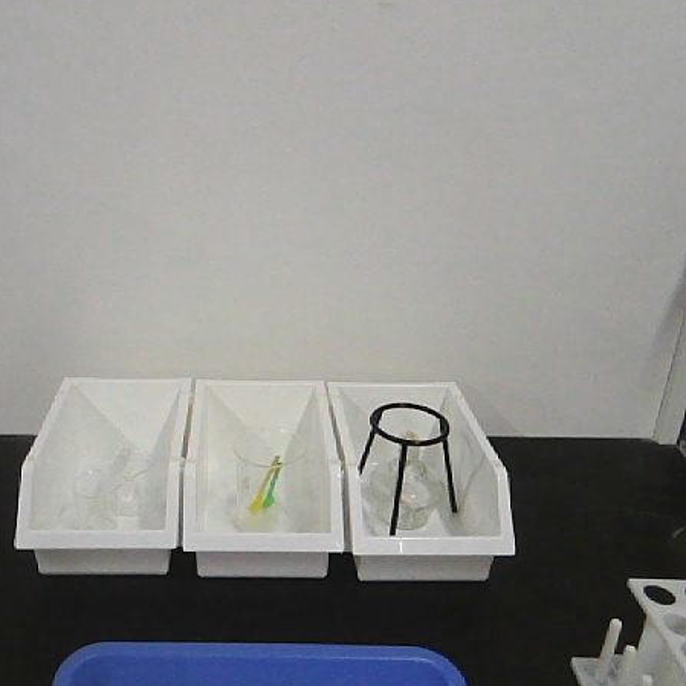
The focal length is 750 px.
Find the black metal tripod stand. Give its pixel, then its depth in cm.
(375, 431), 90.2 cm
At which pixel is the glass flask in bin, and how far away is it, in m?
(416, 509), 0.831 m
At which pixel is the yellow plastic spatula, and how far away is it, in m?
(257, 503), 0.833 m
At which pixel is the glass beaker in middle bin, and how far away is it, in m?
(266, 495), 0.819 m
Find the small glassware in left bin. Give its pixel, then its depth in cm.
(110, 497), 82.8 cm
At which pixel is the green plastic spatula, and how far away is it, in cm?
(271, 497), 83.7 cm
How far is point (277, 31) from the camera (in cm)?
80.0
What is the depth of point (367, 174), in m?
0.858
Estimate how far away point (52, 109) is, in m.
0.835
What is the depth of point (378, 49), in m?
0.808
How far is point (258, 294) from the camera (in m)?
0.922
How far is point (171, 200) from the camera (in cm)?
87.5
